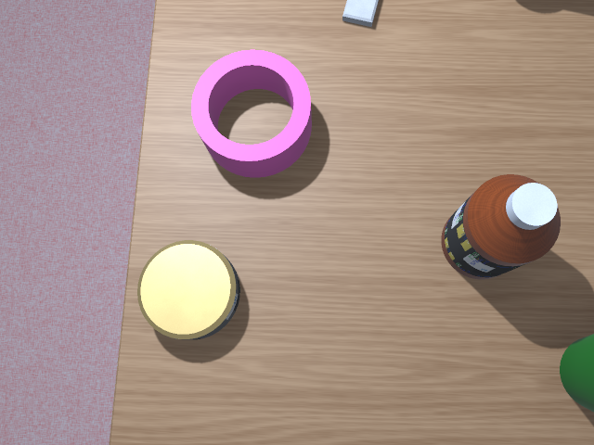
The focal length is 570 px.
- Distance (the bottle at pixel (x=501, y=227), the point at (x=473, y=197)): 3.5 cm
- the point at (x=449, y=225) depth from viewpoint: 48.8 cm
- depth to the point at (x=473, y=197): 42.6 cm
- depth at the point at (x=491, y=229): 40.9 cm
